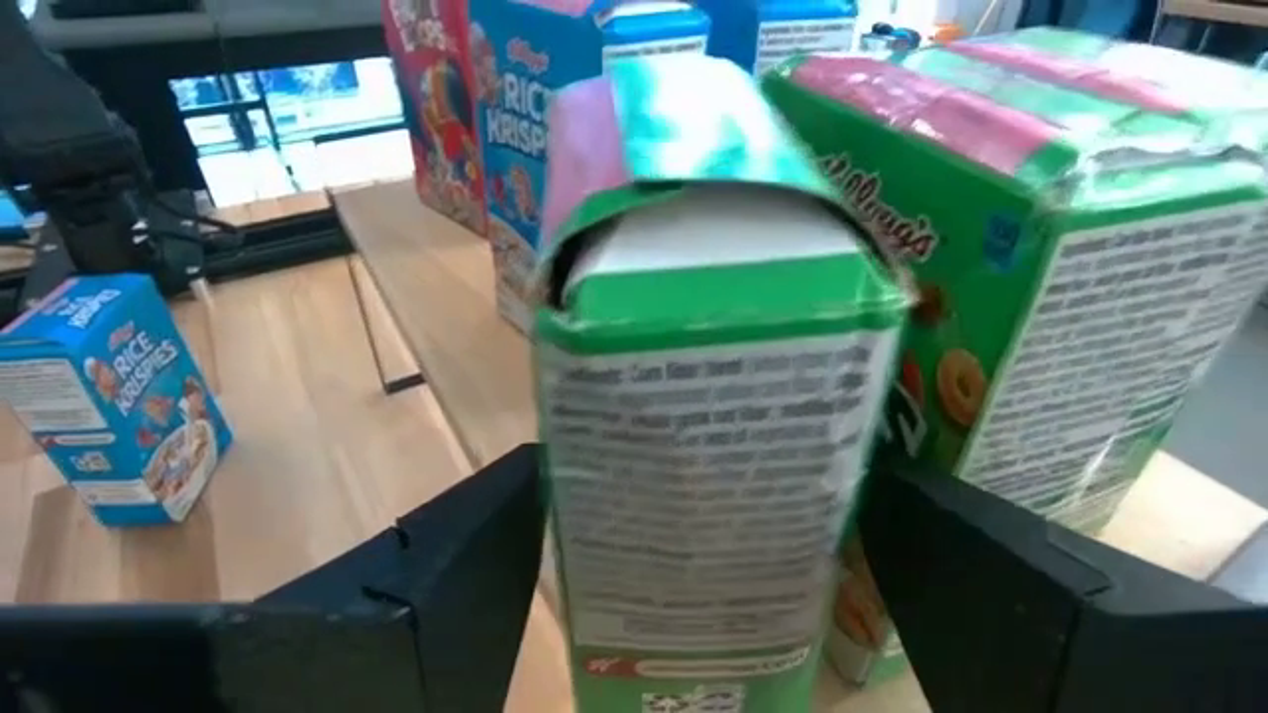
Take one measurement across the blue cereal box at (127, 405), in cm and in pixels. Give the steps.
Actual size ~ 13.1 cm
Endpoints: (45, 299), (197, 496)
Size in the image = sqrt((197 - 45)**2 + (496 - 299)**2) = 249 px
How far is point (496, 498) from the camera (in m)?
0.083
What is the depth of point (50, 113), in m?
0.453
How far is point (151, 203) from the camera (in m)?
0.550
